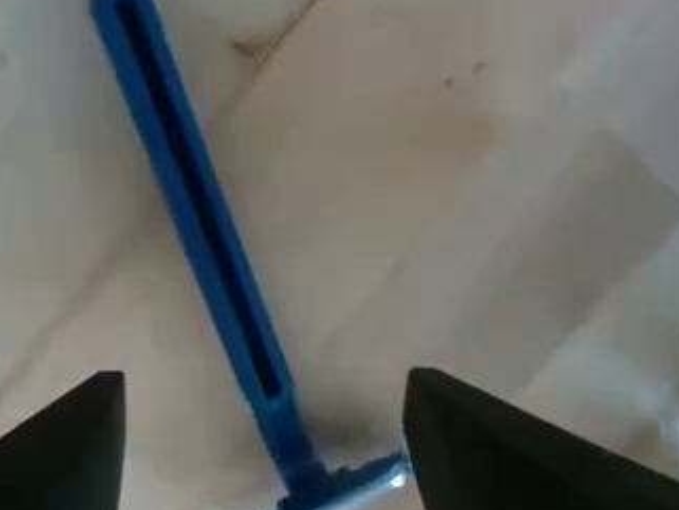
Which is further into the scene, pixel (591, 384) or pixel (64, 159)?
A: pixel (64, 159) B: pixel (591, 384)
B: pixel (591, 384)
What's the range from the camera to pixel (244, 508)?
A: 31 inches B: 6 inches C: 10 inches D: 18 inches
B: 6 inches
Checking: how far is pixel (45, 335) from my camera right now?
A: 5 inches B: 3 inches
A: 5 inches
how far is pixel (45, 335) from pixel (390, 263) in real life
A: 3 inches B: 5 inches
A: 3 inches
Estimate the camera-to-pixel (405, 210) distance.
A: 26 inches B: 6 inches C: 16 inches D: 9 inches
B: 6 inches
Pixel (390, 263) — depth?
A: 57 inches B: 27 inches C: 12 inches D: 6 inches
D: 6 inches
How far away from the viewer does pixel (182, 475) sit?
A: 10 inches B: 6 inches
B: 6 inches
